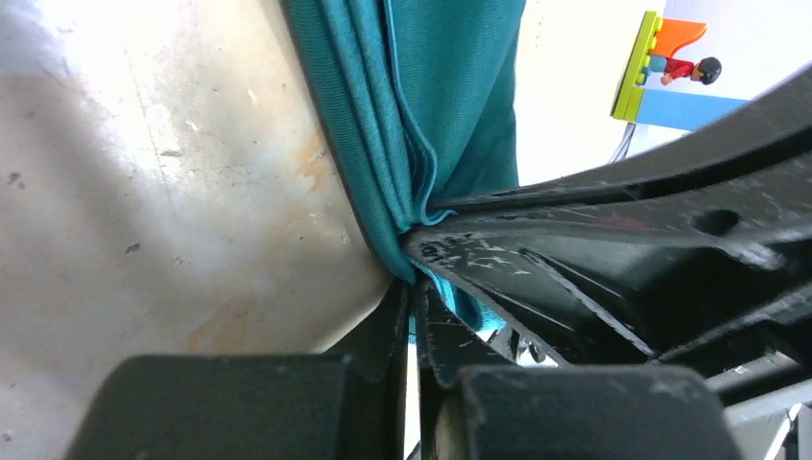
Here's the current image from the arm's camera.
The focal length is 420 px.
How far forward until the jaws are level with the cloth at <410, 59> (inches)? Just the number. 0.7
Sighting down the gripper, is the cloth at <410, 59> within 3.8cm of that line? no
